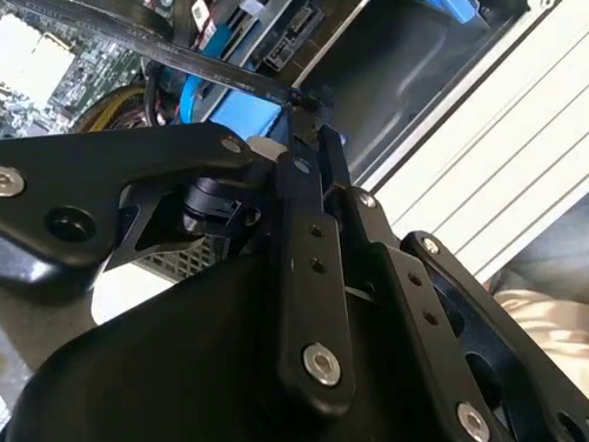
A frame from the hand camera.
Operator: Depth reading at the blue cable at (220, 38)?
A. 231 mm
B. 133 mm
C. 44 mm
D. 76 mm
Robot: A
